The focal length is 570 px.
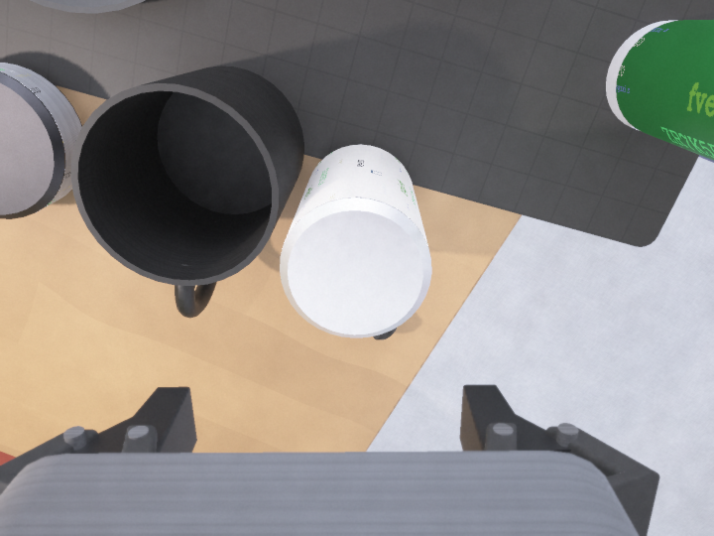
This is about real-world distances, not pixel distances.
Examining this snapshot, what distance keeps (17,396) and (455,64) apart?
1.260 ft

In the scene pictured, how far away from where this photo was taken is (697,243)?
1.015 meters

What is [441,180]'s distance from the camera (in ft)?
1.156

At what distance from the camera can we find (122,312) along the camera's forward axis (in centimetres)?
39.4

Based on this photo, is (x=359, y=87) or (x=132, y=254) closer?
(x=132, y=254)

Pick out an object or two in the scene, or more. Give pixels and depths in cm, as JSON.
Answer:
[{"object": "can", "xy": [357, 245], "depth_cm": 24.0}, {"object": "mug", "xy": [188, 176], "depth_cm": 35.1}]

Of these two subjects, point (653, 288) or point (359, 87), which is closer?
point (359, 87)

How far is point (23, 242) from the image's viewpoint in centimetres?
37.5

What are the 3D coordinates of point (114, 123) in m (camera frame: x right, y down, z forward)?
(-0.113, -0.067, 0.267)

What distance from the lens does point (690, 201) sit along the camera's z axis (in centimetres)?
98.6

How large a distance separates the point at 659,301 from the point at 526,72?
885 mm

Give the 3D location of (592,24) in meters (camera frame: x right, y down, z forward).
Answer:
(0.130, -0.134, 0.316)

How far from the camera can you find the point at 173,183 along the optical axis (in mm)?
352

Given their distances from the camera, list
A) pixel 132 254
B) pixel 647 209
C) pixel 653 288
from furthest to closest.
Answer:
pixel 653 288
pixel 647 209
pixel 132 254

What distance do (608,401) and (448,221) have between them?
95.1 cm

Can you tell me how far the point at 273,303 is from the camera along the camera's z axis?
15.29 inches

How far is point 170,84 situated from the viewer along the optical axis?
0.233 metres

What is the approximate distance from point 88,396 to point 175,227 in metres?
0.185
